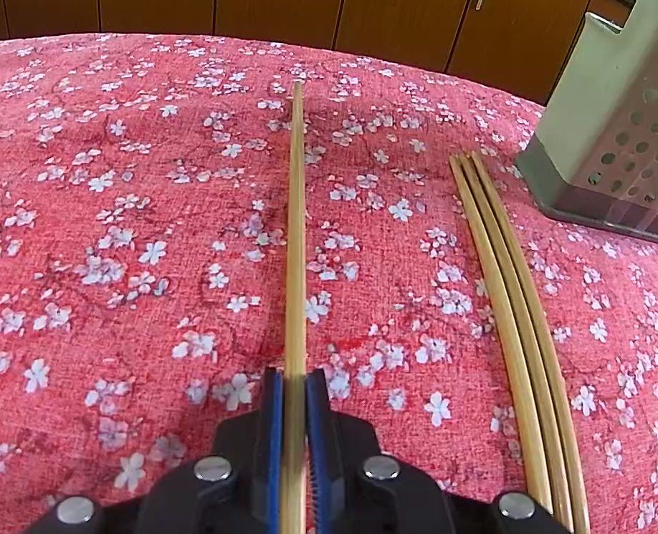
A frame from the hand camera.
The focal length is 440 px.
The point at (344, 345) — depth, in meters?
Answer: 0.144 meters.
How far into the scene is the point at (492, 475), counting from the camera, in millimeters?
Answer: 123 millimeters.
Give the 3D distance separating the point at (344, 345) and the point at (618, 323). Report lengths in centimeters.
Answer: 14.1 centimeters.
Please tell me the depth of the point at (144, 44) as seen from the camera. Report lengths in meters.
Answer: 0.263 meters.
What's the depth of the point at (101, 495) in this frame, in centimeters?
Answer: 9.5 centimeters.
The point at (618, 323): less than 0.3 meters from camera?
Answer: Yes.
